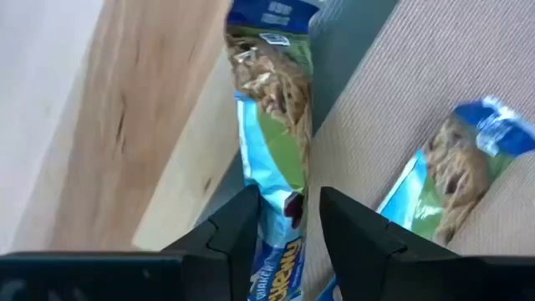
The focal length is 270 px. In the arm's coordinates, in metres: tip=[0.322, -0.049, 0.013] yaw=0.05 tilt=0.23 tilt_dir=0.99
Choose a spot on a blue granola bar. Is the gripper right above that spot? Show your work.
Blue granola bar: at (272, 150)
Where the gripper would land: (294, 200)
Gap right in the picture ≈ -0.011 m
Gap up in the picture ≈ 0.023 m
Picture right, in the arm's axes = (cos(yaw), sin(yaw)) = (cos(0.05), sin(0.05)) = (0.999, 0.050)
Picture up, in the arm's axes = (-sin(yaw), cos(yaw)) = (-0.050, 0.999)
Move = gap right · picture right + gap up · picture up = -0.011 · (0.999, 0.050) + 0.023 · (-0.050, 0.999) = (-0.012, 0.022) m
Target = tip + move = (0.322, -0.049) + (-0.012, 0.022) = (0.310, -0.027) m
Distance to move = √((-0.012)² + 0.022²) = 0.025 m
Lined up (within 0.02 m)? 0.025 ≥ 0.02, so no
